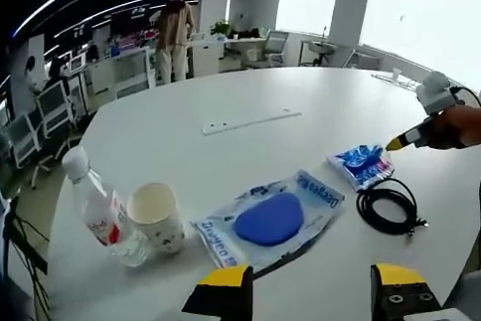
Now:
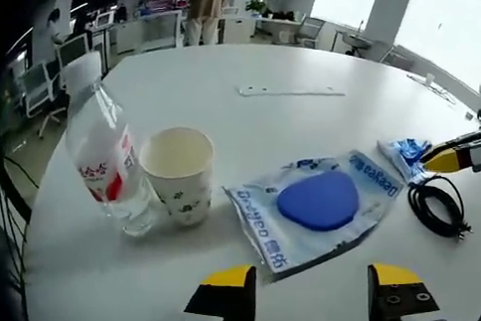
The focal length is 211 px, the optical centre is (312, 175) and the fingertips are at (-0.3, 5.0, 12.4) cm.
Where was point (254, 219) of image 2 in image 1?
[216, 243]
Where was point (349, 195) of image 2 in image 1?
[294, 212]
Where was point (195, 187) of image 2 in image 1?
[168, 226]
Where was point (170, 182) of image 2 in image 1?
[150, 226]
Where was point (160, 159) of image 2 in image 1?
[141, 210]
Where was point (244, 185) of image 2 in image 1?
[208, 217]
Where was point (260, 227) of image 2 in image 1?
[221, 248]
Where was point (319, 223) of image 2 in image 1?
[268, 239]
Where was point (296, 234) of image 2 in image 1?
[250, 250]
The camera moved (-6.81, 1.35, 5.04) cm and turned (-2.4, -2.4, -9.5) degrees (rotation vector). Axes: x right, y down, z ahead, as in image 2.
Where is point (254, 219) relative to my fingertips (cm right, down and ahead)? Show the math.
Same point in image 1: (216, 243)
Lens distortion: too large to triangulate
Depth ≈ 19.5 cm
Right of the camera ≈ -5.6 cm
Down from the camera ≈ 4.2 cm
Offset = (right, down, depth) - fingertips = (-5.6, 4.2, 19.5) - (-0.3, 5.0, 12.4) = (-5.3, -0.8, 7.1) cm
Is that point where the fingertips would close? no
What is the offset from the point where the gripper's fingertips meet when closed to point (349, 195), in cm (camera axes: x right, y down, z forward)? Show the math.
Same point in image 1: (294, 212)
Lens distortion: small
Without the rotation = (294, 212) rotated by (2.4, 2.4, 9.5) degrees = (298, 200)
Shift in x = 298 - 349 = -51 px
Pixels from centre = 298 - 312 = -14 px
Depth = (focal length × move right - pixels from centre × move ahead) / shift = (211 × (-6.81) - (-14) × 5.04) / (-51) = (-1436.91 - (-70.56)) / (-51) = -1366.35 / (-51) = 26.8 cm
Right of the camera = (x - centre x) × depth / focal length = (349 - 312) × 26.8 / 211 = 4.7 cm
Down from the camera = (y - centre y) × depth / focal length = (195 - 175) × 26.8 / 211 = 2.5 cm
Offset = (right, down, depth) - fingertips = (4.7, 2.5, 26.8) - (-0.3, 5.0, 12.4) = (5.0, -2.5, 14.4) cm
Is that point where the fingertips would close? no
